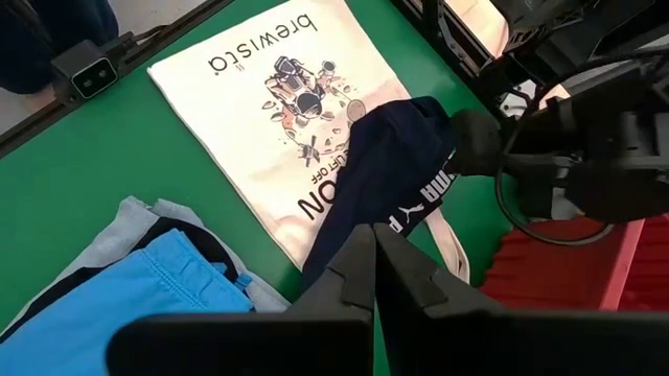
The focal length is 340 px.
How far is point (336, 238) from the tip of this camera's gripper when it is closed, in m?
0.32

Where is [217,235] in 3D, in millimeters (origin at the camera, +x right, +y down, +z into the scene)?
(-134, 56, 402)

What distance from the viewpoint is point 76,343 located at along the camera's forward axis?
265 millimetres

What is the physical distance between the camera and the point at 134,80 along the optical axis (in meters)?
0.40

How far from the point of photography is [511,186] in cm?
56.1

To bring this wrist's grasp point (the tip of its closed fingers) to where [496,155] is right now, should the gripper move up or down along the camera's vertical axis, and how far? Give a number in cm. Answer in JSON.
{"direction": "up", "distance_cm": 5.0}

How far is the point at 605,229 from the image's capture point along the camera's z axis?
1.122ft

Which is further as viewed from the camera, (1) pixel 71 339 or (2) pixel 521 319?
(1) pixel 71 339

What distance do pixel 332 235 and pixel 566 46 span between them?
1.283ft

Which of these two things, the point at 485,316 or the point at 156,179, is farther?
the point at 156,179

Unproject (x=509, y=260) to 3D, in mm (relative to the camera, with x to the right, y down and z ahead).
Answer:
(256, 104, 487)

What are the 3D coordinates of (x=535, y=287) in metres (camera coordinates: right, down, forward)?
(0.247, 0.121, 0.409)

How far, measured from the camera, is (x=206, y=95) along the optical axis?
424 mm

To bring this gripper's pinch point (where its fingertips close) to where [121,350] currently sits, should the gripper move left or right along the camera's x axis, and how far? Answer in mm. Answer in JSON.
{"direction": "left", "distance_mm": 34}

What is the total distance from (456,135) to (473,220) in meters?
0.24

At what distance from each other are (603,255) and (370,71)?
37.3 cm

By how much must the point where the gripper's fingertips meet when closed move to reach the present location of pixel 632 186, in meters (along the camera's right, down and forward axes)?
(0.208, -0.020, 0.135)

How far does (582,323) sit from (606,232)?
1.318 ft

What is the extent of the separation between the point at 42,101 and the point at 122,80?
8.2cm

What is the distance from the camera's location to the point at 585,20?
0.42 meters

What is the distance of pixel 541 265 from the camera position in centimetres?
42.4

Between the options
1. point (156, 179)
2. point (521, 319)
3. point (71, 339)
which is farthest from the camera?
point (156, 179)

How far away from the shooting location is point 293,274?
1.392ft

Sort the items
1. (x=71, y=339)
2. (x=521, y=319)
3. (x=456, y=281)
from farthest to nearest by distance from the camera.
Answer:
1. (x=71, y=339)
2. (x=456, y=281)
3. (x=521, y=319)

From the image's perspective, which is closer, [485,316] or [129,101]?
[485,316]

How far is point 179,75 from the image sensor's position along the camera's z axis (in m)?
0.42

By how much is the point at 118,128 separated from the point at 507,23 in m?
0.68
